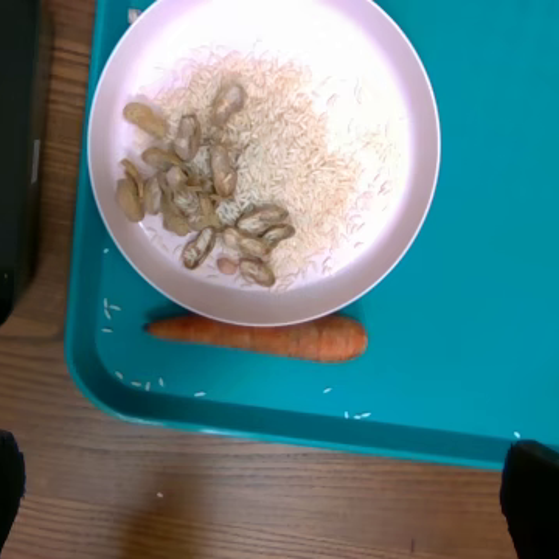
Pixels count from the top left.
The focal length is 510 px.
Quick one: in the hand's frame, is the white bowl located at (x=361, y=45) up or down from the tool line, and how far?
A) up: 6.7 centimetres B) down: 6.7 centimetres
A
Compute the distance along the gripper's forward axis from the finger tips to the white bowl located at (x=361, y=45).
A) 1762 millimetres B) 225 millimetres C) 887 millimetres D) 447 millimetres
B
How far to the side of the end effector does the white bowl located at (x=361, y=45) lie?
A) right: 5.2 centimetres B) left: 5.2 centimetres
A
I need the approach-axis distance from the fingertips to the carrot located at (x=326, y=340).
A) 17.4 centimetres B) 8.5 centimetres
A
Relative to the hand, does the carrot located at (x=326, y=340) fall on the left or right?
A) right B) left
A
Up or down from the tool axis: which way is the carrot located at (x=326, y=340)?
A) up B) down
B
